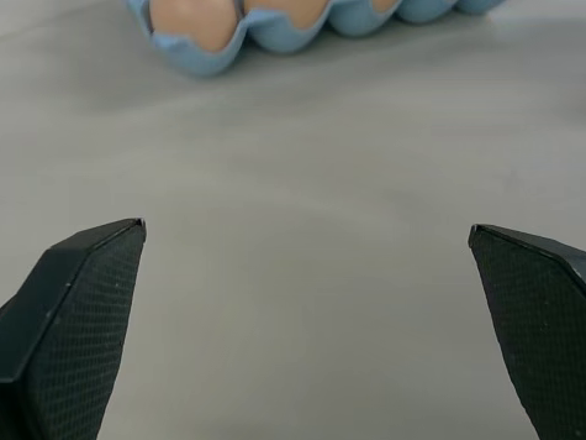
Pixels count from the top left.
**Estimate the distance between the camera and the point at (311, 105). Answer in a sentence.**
The range from the camera to the point at (311, 105) is 222 mm.

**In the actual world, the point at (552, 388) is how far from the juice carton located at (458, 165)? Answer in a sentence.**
I don't see the juice carton anywhere in the frame.

